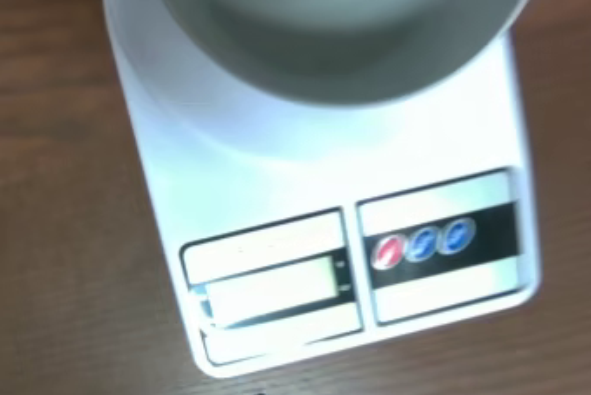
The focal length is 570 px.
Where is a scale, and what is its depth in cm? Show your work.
Position in the image: (345, 213)
Opposite edges: (141, 162), (515, 73)
Apparent span = √((515 − 141)² + (162 − 73)²) = 384 px
Physical span ≈ 15.3 cm
Depth = focal length × physical span / apparent span = 570 × 15.3 / 384 = 22.7 cm
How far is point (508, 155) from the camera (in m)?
0.23
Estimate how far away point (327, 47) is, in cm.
20.2
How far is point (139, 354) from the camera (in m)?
0.25
